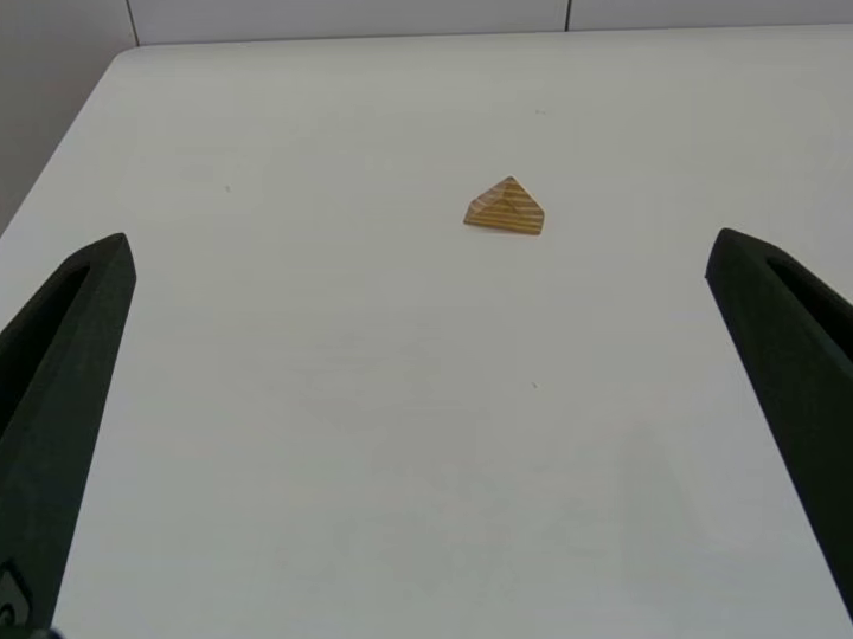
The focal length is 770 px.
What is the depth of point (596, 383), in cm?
38.0
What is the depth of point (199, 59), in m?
0.681
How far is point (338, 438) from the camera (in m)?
0.360
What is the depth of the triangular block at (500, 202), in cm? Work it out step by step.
Actual size ≈ 4.2 cm
Opposite edges: (477, 198), (542, 209)
Size in the image = √((542 - 477)² + (209 - 198)²) = 66 px
Depth = focal length × actual size / size in the image = 770 × 4.2 / 66 = 49.0 cm
